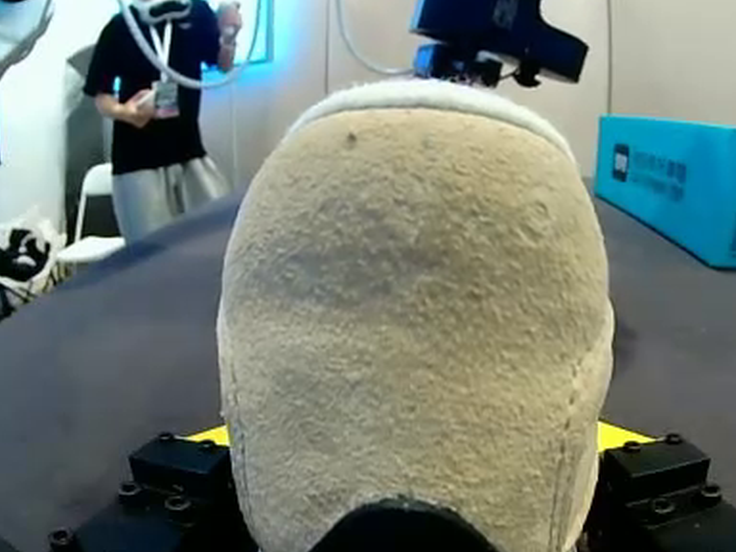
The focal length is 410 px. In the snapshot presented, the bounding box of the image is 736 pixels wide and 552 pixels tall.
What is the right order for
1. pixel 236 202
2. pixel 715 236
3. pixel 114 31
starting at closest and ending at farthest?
1. pixel 715 236
2. pixel 236 202
3. pixel 114 31

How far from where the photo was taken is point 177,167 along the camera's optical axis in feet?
4.00

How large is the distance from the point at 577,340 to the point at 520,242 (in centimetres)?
1.9

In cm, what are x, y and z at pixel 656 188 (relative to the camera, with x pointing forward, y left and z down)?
(39.3, -35.0, -10.8)

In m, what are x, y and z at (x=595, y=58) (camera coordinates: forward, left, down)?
(1.443, -1.014, -1.015)

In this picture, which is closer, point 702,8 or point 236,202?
point 236,202

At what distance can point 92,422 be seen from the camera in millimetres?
156

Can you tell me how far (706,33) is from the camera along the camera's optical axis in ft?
3.59

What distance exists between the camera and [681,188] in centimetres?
33.9

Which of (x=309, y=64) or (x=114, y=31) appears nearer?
(x=114, y=31)

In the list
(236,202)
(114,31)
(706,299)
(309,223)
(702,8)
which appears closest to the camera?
(309,223)

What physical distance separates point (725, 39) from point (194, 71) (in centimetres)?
224.1

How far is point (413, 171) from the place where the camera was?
5.5 cm

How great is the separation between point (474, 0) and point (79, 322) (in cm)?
34.2

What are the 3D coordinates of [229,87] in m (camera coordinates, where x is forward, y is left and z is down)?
(1.823, 0.738, -0.951)

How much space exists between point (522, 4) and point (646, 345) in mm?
214

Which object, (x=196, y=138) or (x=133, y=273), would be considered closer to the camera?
(x=133, y=273)

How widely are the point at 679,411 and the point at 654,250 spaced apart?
26.8 cm

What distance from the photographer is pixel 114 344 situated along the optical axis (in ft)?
0.73

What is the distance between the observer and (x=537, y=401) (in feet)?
0.18

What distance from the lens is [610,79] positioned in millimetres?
1483

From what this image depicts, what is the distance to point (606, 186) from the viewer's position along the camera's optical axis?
1.801 feet
